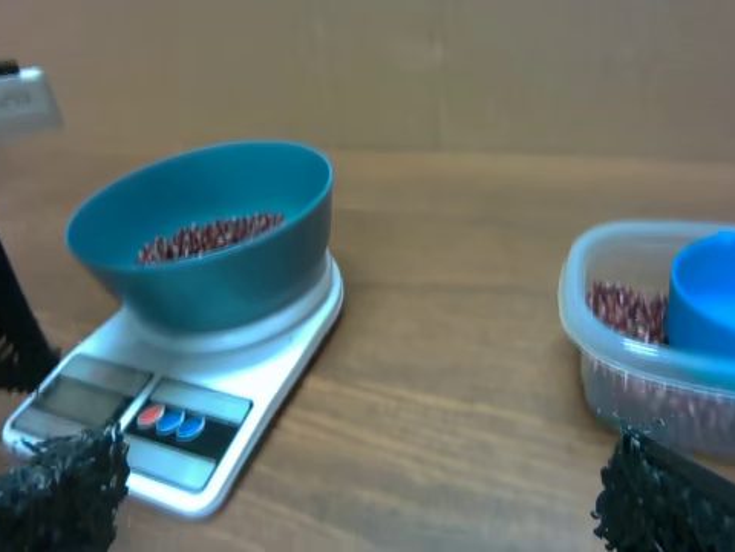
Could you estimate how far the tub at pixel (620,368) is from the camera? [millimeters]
213
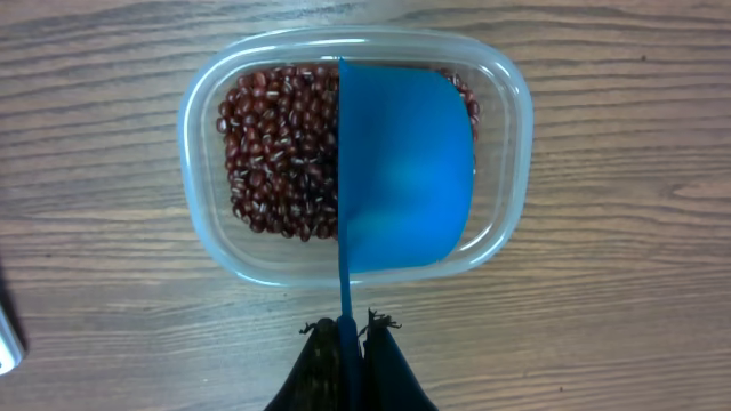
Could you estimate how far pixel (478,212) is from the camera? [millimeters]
254
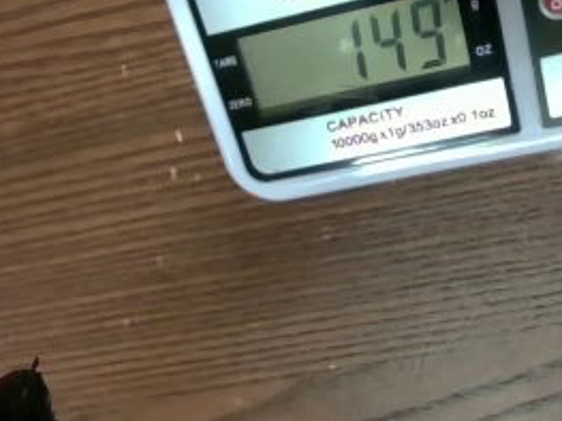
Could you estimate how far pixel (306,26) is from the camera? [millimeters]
159
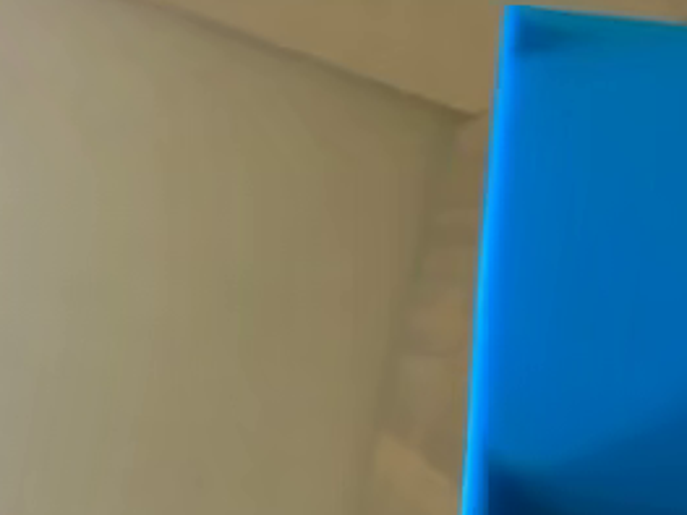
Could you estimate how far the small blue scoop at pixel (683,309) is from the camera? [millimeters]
90
